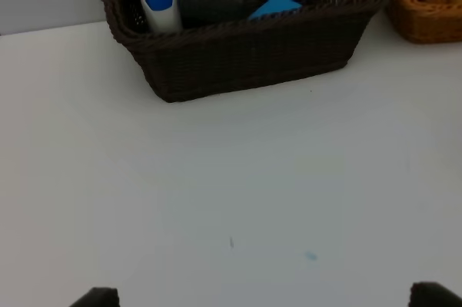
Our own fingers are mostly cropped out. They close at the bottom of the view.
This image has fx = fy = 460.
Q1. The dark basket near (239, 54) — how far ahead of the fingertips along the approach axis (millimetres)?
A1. 392

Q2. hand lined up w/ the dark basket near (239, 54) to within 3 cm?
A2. Yes

